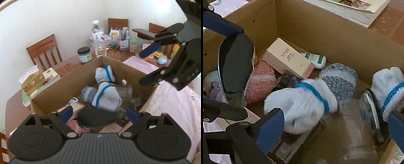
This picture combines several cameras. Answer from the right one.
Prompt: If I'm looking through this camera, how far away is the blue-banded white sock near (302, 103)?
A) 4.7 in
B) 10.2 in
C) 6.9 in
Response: B

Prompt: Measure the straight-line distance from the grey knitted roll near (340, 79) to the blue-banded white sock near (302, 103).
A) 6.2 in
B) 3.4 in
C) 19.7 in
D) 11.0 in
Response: B

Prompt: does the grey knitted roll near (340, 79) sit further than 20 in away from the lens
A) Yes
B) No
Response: B

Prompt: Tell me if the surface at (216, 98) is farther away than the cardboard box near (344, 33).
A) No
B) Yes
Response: A

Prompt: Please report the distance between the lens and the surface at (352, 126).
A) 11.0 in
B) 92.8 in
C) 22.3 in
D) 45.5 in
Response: A

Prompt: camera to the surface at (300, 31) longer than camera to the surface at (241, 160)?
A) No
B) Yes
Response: B

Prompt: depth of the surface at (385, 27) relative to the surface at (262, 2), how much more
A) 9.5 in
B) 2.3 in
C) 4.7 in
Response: C

